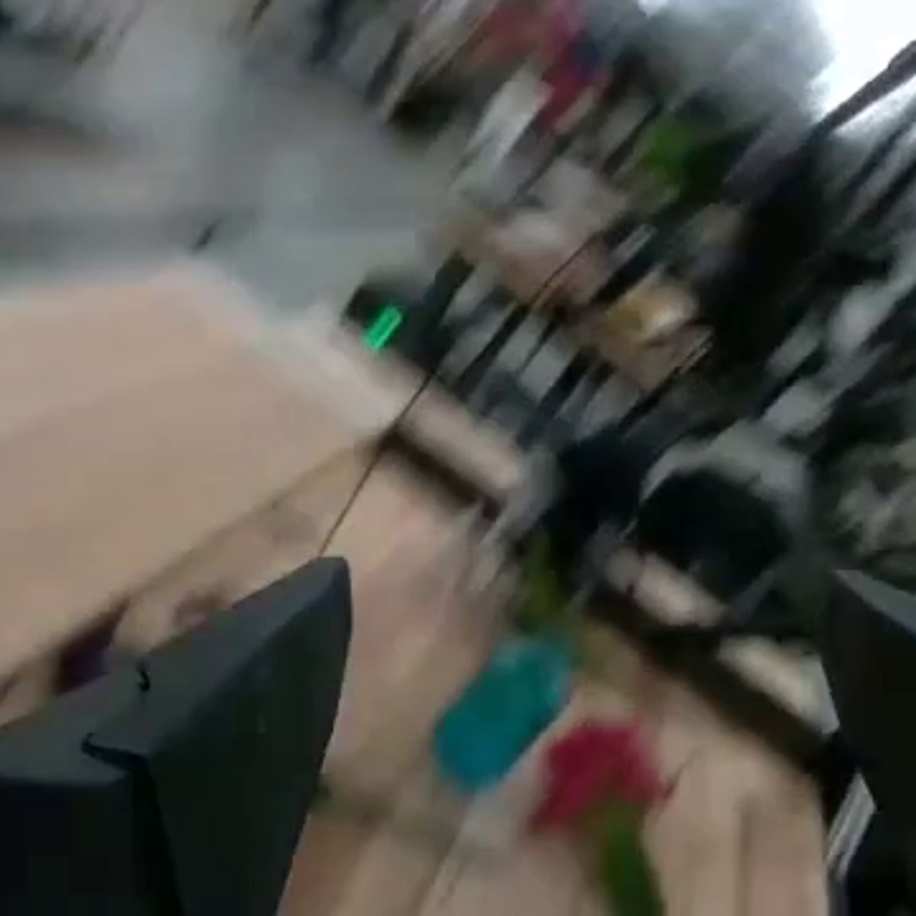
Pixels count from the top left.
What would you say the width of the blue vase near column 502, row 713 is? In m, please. 0.057m
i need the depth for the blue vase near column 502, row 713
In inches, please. 21.9in
